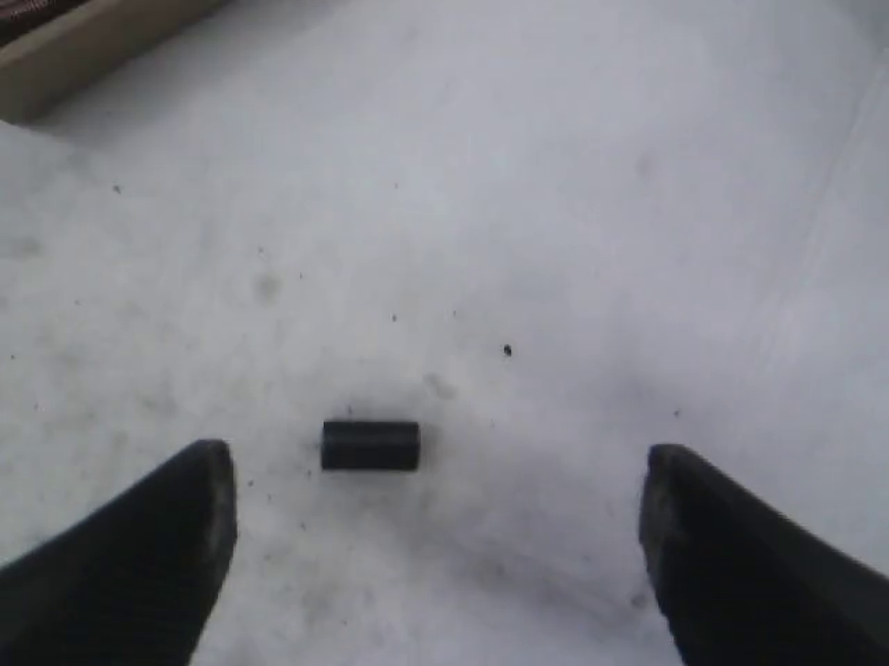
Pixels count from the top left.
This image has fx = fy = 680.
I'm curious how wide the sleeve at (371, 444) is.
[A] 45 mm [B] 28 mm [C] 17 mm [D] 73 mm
C

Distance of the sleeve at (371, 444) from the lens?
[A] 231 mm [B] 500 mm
A

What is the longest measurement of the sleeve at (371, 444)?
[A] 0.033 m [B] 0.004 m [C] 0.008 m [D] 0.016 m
A

